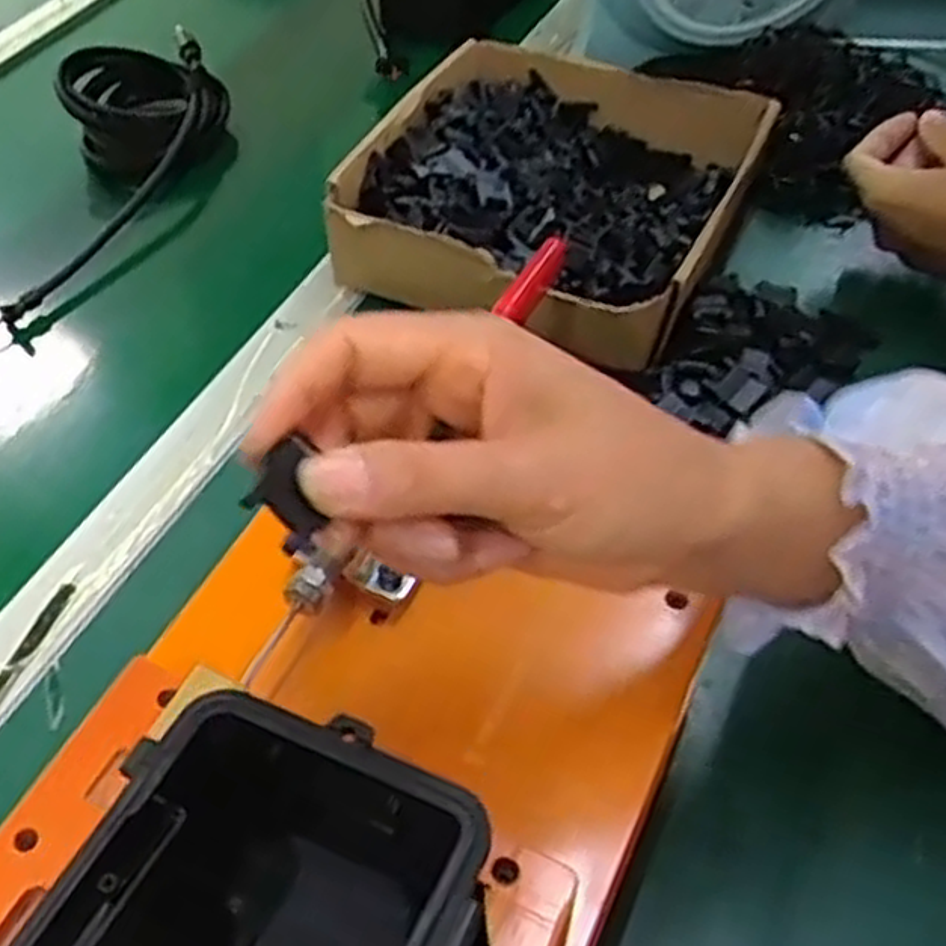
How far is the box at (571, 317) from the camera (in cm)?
65.6
